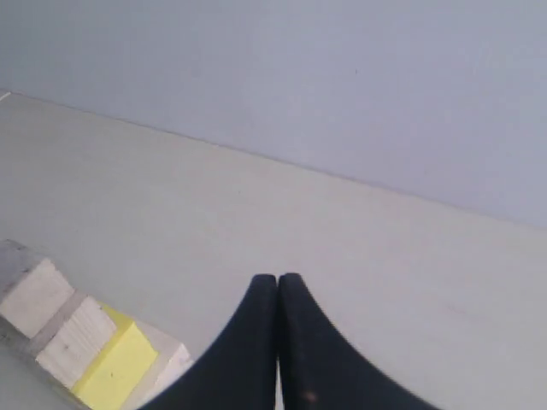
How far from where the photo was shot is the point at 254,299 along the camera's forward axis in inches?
3.90

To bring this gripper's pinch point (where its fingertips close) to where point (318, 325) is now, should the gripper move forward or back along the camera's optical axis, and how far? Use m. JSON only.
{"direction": "back", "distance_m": 0.033}

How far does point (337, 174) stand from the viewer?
2.007 ft

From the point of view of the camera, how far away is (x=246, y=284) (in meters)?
0.51

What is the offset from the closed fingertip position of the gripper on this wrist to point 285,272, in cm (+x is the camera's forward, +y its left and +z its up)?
(39.0, -1.4, -6.9)

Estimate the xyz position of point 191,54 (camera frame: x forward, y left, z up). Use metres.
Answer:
(0.584, 0.112, 0.184)

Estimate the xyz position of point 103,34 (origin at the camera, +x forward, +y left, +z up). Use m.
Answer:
(0.643, 0.255, 0.232)

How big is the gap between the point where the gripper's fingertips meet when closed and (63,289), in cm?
21.8

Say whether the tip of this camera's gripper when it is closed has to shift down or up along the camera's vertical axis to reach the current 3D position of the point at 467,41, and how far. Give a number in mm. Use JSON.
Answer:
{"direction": "up", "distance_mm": 172}

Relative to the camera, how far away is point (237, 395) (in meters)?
0.06

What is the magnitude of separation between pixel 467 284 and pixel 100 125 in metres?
0.65

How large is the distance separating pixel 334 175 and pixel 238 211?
151mm

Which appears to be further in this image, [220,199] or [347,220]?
[220,199]

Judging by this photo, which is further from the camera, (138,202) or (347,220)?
(138,202)

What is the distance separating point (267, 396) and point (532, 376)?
1.452 feet

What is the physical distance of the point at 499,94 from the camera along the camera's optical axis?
0.42 metres

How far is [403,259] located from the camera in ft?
1.66

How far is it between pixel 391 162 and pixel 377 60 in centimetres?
14.5

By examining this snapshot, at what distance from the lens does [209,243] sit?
554 mm

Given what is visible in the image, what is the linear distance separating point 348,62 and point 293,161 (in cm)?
19.6

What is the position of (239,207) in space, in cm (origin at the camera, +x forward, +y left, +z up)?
(59.4, 4.6, -2.8)

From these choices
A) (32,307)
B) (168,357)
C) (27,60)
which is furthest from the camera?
(27,60)

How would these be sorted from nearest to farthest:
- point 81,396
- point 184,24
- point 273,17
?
point 81,396
point 273,17
point 184,24

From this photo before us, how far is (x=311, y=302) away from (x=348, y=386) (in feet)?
0.10

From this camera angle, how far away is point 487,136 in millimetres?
459

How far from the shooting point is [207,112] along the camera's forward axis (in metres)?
0.65

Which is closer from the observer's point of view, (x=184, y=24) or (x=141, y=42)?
(x=184, y=24)
